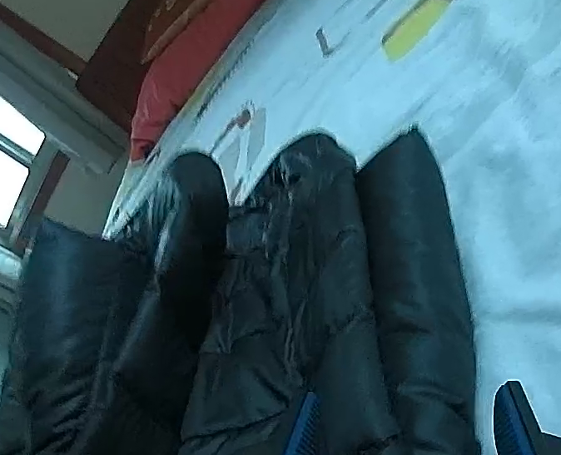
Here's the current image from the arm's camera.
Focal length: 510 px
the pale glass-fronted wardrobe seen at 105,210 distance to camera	Can't see any pale glass-fronted wardrobe
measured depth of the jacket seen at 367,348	13.2 cm
